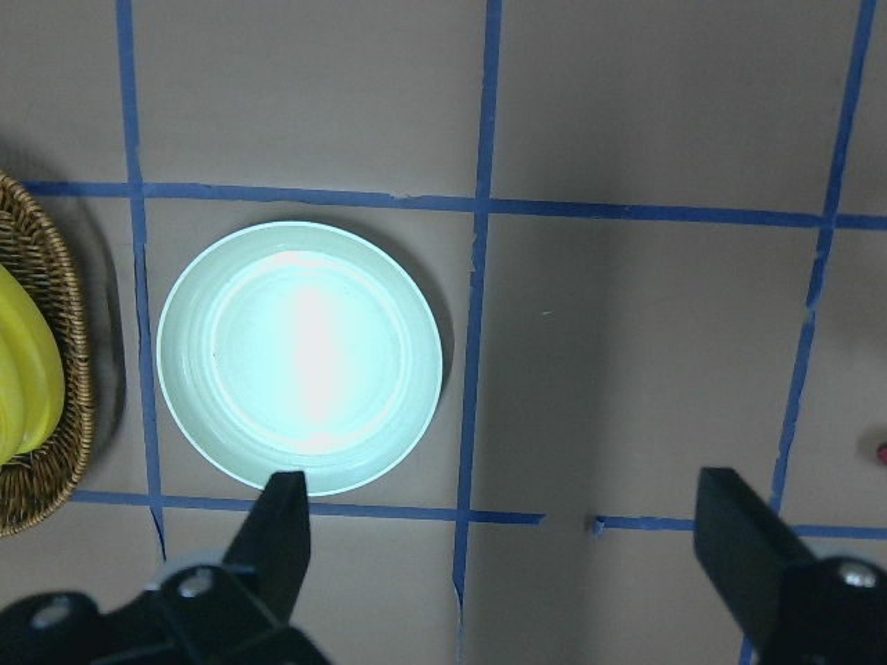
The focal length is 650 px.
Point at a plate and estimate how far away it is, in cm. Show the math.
Position in the image: (300, 360)
Endpoints: (157, 358), (441, 358)
Apparent size = 441 - 157 = 284 px
True size ≈ 19.8 cm
Distance = focal length · true size / apparent size = 650 · 19.8 / 284 = 45.3 cm
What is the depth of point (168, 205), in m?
0.45
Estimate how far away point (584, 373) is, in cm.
47.2
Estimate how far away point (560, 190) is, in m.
0.44
